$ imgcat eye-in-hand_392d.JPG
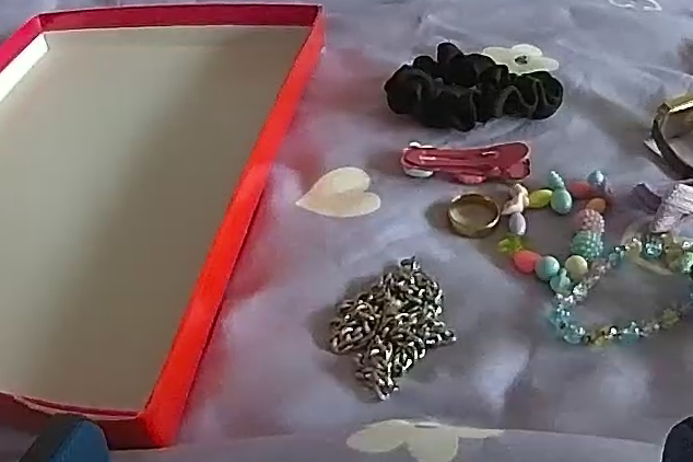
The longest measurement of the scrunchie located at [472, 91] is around 8 cm.
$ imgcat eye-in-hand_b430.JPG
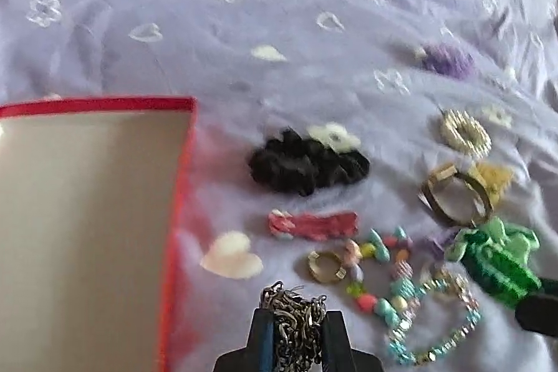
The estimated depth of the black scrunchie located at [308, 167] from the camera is 28 cm.
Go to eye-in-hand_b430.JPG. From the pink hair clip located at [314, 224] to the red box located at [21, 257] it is 20 cm.
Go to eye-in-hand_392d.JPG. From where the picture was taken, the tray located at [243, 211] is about 27 cm away.
